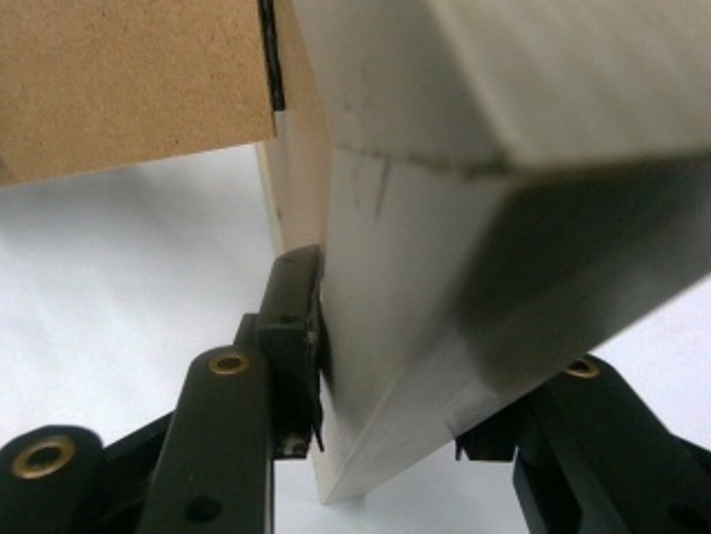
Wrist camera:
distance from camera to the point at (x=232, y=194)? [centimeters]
25.7 cm
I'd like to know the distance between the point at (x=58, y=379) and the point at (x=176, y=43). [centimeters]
14.7 cm
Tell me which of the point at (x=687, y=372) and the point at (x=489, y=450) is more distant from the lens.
the point at (x=687, y=372)
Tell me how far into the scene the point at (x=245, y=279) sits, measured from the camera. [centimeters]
23.3 cm
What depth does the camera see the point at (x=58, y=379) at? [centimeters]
19.8 cm
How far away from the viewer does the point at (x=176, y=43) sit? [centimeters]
14.3 cm
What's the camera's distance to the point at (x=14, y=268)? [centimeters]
21.9 cm
